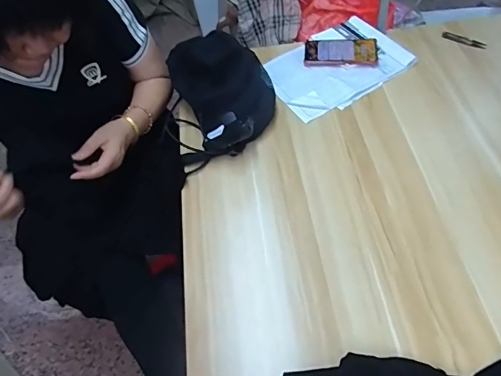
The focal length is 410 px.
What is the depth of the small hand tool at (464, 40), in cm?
96.7
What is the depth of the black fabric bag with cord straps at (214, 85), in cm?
83.3
